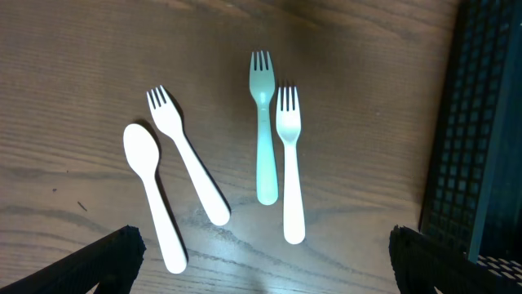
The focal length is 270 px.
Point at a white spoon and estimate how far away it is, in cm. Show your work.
Location: (142, 152)
Edge pixels: (132, 124), (181, 271)
Size in pixels = √((181 − 132)² + (271 − 124)²) = 155 px
Real size ≈ 16.1 cm
Depth = focal length × real size / size in pixels = 270 × 16.1 / 155 = 28.0 cm
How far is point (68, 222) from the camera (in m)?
0.28
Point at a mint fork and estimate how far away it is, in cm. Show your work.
Location: (262, 70)
Edge pixels: (261, 51), (265, 204)
Size in pixels = √((265 − 261)² + (204 − 51)²) = 153 px
Real size ≈ 16.0 cm
Depth = focal length × real size / size in pixels = 270 × 16.0 / 153 = 28.2 cm
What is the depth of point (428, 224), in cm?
26.3
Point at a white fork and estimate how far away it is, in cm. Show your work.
Location: (289, 115)
Edge pixels: (287, 88), (293, 243)
Size in pixels = √((293 − 287)² + (243 − 88)²) = 155 px
Real size ≈ 16.3 cm
Depth = focal length × real size / size in pixels = 270 × 16.3 / 155 = 28.4 cm
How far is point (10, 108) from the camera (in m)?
0.28
